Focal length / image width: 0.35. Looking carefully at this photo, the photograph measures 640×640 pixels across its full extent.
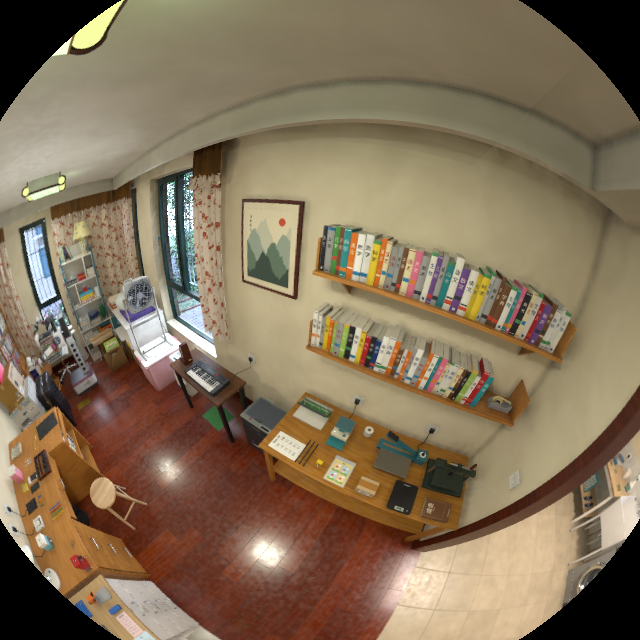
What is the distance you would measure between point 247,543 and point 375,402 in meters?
1.622

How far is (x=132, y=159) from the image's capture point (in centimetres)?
140.2

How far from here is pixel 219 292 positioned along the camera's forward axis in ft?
5.565

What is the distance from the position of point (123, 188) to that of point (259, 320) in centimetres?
317.9

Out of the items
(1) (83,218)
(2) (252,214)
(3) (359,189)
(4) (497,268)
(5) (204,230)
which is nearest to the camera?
(4) (497,268)

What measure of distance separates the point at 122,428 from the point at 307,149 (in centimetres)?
322.5

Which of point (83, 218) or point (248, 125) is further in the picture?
point (83, 218)

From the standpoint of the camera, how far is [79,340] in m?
2.243

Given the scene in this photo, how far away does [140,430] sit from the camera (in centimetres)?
179.5

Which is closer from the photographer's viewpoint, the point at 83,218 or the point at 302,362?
the point at 302,362

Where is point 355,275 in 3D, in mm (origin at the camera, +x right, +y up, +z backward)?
(160, 200, -1002)

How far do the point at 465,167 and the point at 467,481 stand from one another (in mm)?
1968

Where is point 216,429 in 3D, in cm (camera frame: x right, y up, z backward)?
(-112.4, -118.9, -209.3)

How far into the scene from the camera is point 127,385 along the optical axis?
2.258 metres

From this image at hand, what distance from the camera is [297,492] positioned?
1642 millimetres

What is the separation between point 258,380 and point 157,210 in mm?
2462

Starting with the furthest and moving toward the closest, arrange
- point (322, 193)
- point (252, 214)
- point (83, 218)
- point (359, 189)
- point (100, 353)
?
point (100, 353) > point (83, 218) > point (252, 214) > point (322, 193) > point (359, 189)

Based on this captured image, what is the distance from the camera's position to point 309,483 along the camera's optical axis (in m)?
1.562

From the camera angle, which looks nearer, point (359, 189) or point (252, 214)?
point (359, 189)

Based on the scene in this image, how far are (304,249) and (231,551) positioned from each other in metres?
2.375

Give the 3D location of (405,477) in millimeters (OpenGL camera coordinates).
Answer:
(552, -1018, -1150)

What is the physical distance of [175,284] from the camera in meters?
2.493

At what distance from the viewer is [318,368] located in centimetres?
164.1
